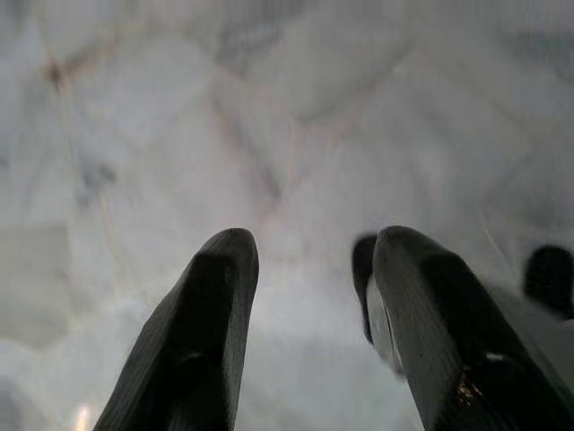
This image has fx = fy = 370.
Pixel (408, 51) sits 0.661 m from the camera.
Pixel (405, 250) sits 0.083 m from the camera.
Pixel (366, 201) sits 0.662 m from the camera.
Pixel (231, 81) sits 0.715 m from the camera.
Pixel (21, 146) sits 0.814 m from the camera.
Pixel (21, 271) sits 0.802 m from the camera.
